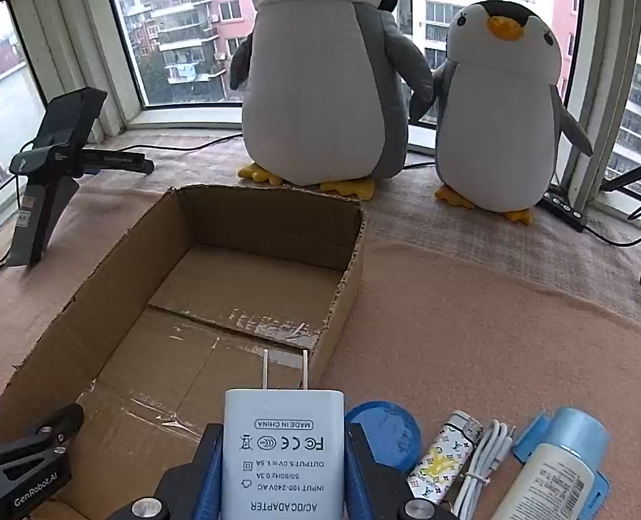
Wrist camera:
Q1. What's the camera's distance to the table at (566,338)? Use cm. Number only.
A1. 25.9

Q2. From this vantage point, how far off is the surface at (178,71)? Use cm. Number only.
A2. 54.6

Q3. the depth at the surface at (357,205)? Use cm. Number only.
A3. 26.8

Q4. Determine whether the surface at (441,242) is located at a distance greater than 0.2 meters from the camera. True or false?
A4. True.

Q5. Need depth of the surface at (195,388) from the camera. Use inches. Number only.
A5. 9.3

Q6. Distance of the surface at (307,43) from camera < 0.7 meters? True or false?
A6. True.

